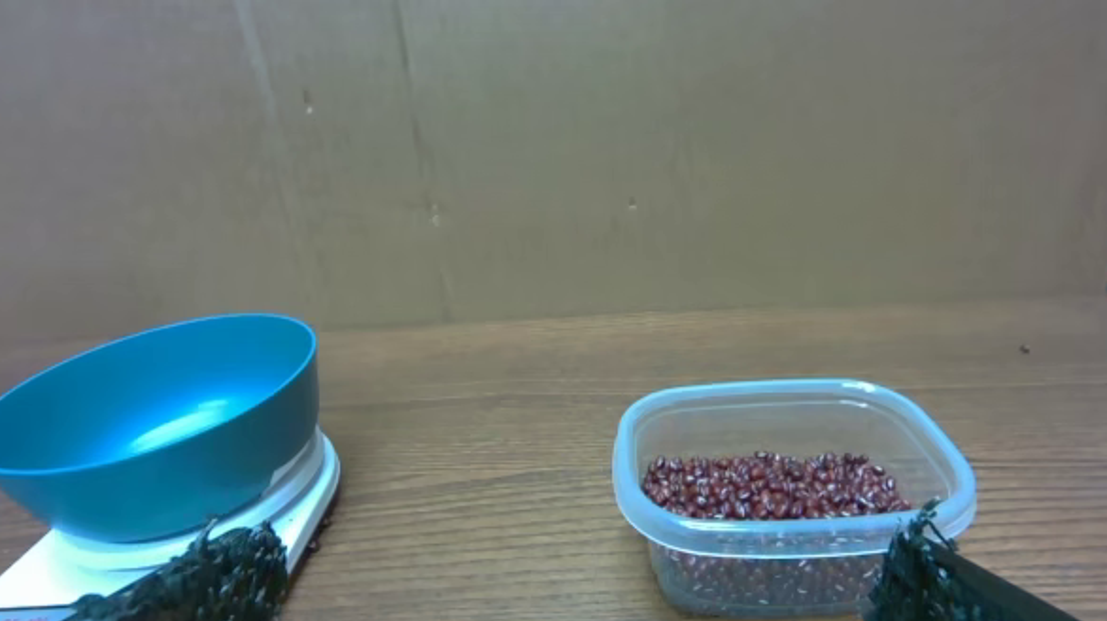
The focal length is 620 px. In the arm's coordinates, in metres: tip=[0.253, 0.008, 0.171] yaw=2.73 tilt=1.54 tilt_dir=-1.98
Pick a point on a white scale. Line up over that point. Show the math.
White scale: at (72, 567)
Spot straight below the gripper: below the image
Error right in the image ≈ -0.286 m
Error up in the image ≈ 0.162 m
Image right, in the arm's axes = (cos(yaw), sin(yaw)) = (cos(2.73), sin(2.73)) = (-0.916, 0.400)
Image up, in the arm's axes = (-sin(yaw), cos(yaw)) = (-0.400, -0.916)
Move = error right × image right + error up × image up = -0.286 × (-0.916, 0.400) + 0.162 × (-0.400, -0.916) = (0.197, -0.263) m
Goal = tip + move = (0.253, 0.008) + (0.197, -0.263) = (0.450, -0.255) m
Distance to move = √(0.197² + (-0.263)²) = 0.329 m
Lined up to begin with (within 0.02 m)? 0.329 ≥ 0.02, so no
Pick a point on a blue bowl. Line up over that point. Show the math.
Blue bowl: at (140, 474)
Spot straight below the gripper: below the image
Error right in the image ≈ -0.213 m
Error up in the image ≈ 0.149 m
Image right, in the arm's axes = (cos(yaw), sin(yaw)) = (cos(2.73), sin(2.73)) = (-0.916, 0.400)
Image up, in the arm's axes = (-sin(yaw), cos(yaw)) = (-0.400, -0.916)
Move = error right × image right + error up × image up = -0.213 × (-0.916, 0.400) + 0.149 × (-0.400, -0.916) = (0.136, -0.222) m
Goal = tip + move = (0.253, 0.008) + (0.136, -0.222) = (0.389, -0.214) m
Distance to move = √(0.136² + (-0.222)²) = 0.260 m
Lined up to begin with (within 0.02 m)? 0.260 ≥ 0.02, so no
